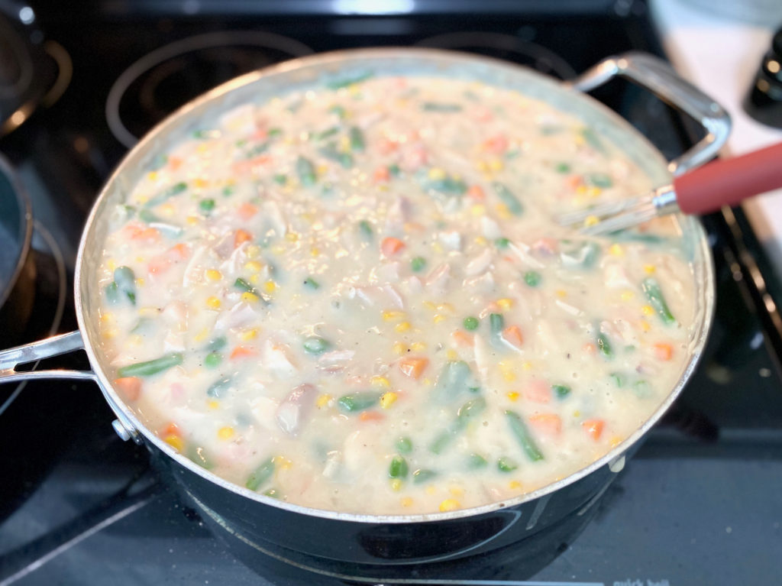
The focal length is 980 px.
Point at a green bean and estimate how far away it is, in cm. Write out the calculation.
Pixel: (152, 366)
Edge pixels: (118, 373), (184, 357)
Span in the image = sqrt((184 - 118)**2 + (373 - 357)**2) = 68 px
Actual span ~ 3.0 cm
Distance = focal length * actual span / span in the image = 980 * 3.0 / 68 = 43.2 cm
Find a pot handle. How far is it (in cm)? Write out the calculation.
Pixel: (670, 95)
Edge pixels: (605, 59), (724, 141)
Span in the image = sqrt((724 - 605)**2 + (141 - 59)**2) = 145 px
Actual span ~ 7.7 cm
Distance = focal length * actual span / span in the image = 980 * 7.7 / 145 = 52.0 cm
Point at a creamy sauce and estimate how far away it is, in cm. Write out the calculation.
Pixel: (389, 298)
Edge pixels: (102, 284), (693, 307)
Span in the image = sqrt((693 - 102)**2 + (307 - 284)**2) = 591 px
Actual span ~ 28.1 cm
Distance = focal length * actual span / span in the image = 980 * 28.1 / 591 = 46.6 cm
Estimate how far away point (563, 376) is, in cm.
44.3
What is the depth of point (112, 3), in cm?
66.7
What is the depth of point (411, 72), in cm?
58.9
